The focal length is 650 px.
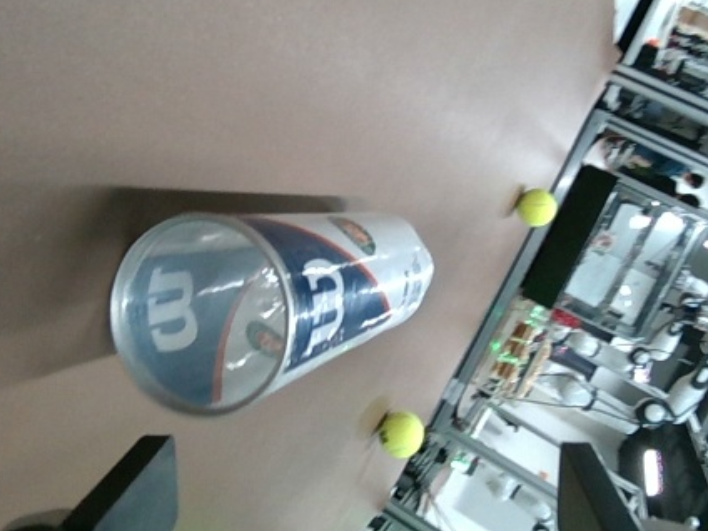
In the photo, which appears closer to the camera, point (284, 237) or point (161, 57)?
point (161, 57)

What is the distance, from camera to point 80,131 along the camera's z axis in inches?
8.00

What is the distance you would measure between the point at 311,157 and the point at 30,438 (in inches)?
7.13

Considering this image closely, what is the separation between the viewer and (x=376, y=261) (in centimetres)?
31.9

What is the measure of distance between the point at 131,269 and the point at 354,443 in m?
0.667

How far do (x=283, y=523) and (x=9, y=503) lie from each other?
0.499 metres

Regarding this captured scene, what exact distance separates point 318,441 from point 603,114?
169.4 centimetres

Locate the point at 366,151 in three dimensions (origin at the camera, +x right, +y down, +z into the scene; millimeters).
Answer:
(8, -73, 408)

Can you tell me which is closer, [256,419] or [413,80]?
[413,80]

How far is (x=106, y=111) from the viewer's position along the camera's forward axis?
0.681 feet

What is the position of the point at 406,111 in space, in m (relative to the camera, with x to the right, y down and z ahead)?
(0.036, -0.105, 0.435)

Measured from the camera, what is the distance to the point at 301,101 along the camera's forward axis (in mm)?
309

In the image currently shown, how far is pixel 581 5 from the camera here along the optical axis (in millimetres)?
784

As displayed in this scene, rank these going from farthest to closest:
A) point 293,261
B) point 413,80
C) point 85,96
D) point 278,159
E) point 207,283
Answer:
point 413,80, point 278,159, point 207,283, point 293,261, point 85,96

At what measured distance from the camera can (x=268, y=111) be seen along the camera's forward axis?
28.8 cm

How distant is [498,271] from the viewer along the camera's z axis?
53.79 inches

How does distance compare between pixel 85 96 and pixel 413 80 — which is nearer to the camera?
pixel 85 96

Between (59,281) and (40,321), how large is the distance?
1.5 centimetres

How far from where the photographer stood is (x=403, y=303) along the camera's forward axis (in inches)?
14.17

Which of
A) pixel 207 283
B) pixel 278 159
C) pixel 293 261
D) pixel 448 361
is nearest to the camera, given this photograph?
pixel 293 261

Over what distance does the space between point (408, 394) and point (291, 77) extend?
871mm

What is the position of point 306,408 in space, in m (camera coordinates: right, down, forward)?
(-0.041, 0.125, 0.580)

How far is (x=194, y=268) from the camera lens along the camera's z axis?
0.282m
